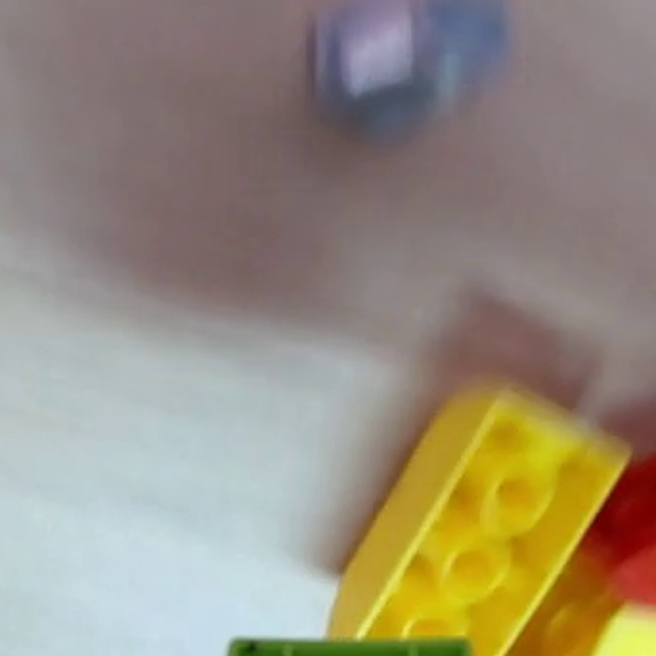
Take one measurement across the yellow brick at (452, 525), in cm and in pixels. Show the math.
Actual span ≈ 3.7 cm
Endpoints: (390, 489), (554, 585)
Span in pixels = sqrt((554 - 390)^2 + (585 - 489)^2) = 190 px
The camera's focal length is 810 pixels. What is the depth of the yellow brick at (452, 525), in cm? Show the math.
Distance from the camera = focal length * actual span / span in pixels = 810 * 3.7 / 190 = 15.8 cm
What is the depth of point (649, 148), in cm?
15.2
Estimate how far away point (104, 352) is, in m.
0.144
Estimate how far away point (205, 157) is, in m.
0.137
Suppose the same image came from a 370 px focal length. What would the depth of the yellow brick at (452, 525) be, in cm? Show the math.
Distance from the camera = focal length * actual span / span in pixels = 370 * 3.7 / 190 = 7.2 cm
